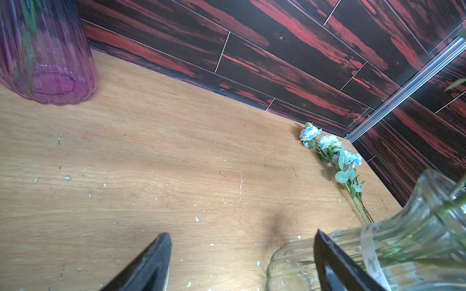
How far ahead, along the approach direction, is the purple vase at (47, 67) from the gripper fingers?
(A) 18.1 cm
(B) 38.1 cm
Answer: A
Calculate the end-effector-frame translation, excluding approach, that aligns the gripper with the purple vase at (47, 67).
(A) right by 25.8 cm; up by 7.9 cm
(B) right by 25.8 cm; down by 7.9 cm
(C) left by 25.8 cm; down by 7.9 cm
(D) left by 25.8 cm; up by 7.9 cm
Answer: D
